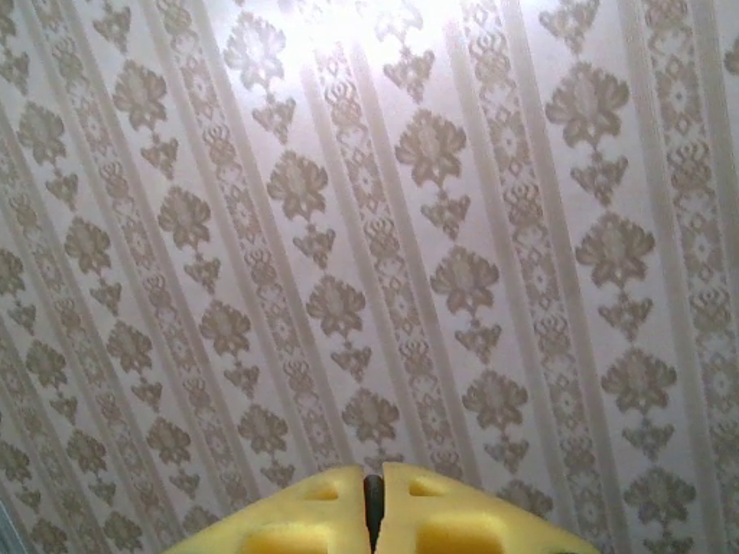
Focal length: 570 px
Operator: Where along the depth axis is pixel (591, 87), counting from the camera (cm)? A rough figure will do. Leave out the unit.
Robot: 48
Operator: Farther one, pixel (130, 385) or pixel (709, 522)?
Robot: pixel (130, 385)
Operator: More than 33 cm between the camera and pixel (514, 393)? True or false?
Robot: True
Operator: How far off is pixel (334, 150) from whoever took this picture (cm)? A rough figure will do. Leave out the unit.
Robot: 56
Operator: Checking: how far is pixel (198, 522) from my camera right now (cm)? A rough figure will do. Leave out the unit.
Robot: 76
Operator: Depth estimate for pixel (459, 208), please. [cm] A rough figure will do. Leave out the unit.
Robot: 54
